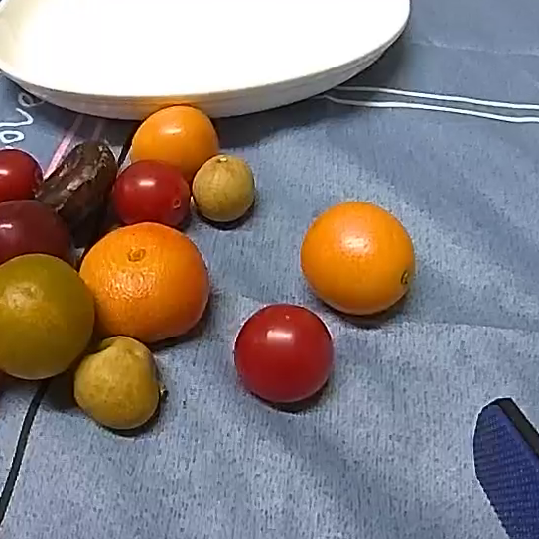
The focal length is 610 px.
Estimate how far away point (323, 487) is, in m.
0.162
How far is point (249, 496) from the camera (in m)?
0.162
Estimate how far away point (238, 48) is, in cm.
34.9
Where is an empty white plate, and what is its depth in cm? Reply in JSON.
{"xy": [198, 20], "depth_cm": 38.1}
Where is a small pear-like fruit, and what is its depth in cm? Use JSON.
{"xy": [117, 380], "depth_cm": 17.3}
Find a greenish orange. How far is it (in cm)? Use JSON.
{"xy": [33, 313], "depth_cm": 16.4}
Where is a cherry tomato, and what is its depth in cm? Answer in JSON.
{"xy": [284, 351], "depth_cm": 17.3}
